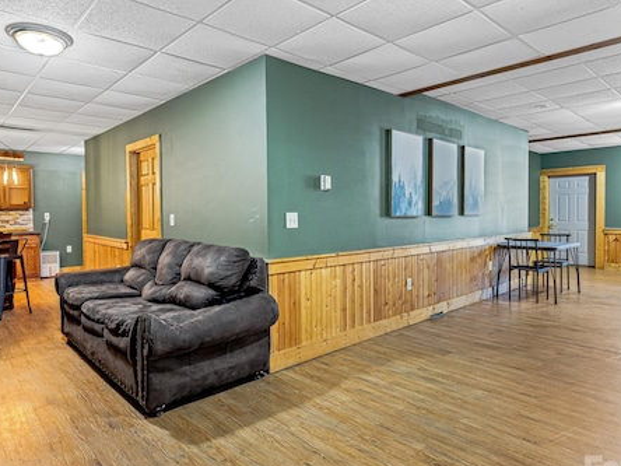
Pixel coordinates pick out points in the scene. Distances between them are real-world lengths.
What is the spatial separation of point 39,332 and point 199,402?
2605mm

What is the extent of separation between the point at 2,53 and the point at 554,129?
24.6 feet

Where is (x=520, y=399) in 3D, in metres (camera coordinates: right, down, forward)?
(1.40, 1.10, 3.08)

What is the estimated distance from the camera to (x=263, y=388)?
3.23 m

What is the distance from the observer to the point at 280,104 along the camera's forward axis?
3544 millimetres

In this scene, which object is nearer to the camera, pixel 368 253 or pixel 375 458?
pixel 375 458

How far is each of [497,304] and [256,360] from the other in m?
3.96

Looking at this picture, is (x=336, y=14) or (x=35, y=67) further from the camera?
(x=35, y=67)

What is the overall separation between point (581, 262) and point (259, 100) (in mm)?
9269

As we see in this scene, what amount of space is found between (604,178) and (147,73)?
9.46 m

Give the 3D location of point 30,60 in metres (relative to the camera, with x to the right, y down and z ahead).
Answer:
(-2.38, -1.46, 3.40)

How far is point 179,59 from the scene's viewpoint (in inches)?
136

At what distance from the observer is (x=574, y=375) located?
3515 millimetres

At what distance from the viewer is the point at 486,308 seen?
18.9 feet

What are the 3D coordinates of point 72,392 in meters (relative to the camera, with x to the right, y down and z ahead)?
(-1.71, 1.13, 3.06)

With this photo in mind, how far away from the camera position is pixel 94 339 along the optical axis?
3.37 m

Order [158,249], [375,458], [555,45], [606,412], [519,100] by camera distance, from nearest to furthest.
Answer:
1. [375,458]
2. [606,412]
3. [555,45]
4. [158,249]
5. [519,100]

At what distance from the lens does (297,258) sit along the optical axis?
12.1ft

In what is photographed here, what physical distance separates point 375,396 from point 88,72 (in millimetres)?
3647

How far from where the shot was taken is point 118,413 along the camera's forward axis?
2.78 meters

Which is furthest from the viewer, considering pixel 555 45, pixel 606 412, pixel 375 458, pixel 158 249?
pixel 158 249

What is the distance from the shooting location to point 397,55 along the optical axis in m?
3.54

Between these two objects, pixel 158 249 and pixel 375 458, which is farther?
pixel 158 249
